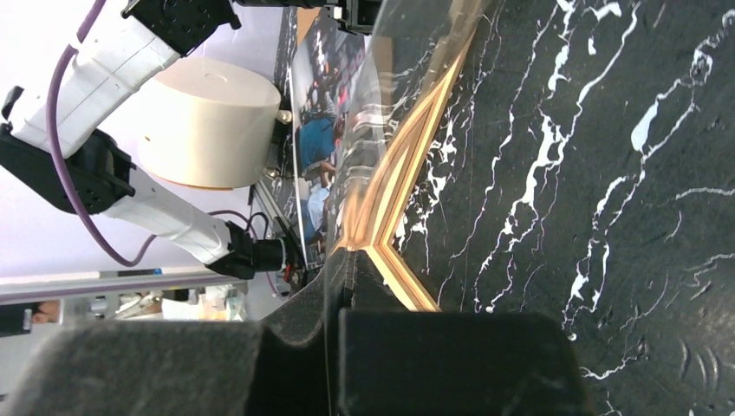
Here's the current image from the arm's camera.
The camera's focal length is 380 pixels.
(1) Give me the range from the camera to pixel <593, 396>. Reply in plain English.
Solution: Roughly 2.9cm from the viewpoint.
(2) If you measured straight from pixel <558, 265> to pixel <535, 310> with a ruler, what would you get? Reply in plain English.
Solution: Just about 3.8cm.
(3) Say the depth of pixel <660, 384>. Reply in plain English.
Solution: Around 20.0cm.
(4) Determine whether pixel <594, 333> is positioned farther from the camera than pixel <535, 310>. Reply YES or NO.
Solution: NO
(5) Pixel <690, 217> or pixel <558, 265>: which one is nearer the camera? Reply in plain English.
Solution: Pixel <690, 217> is closer.
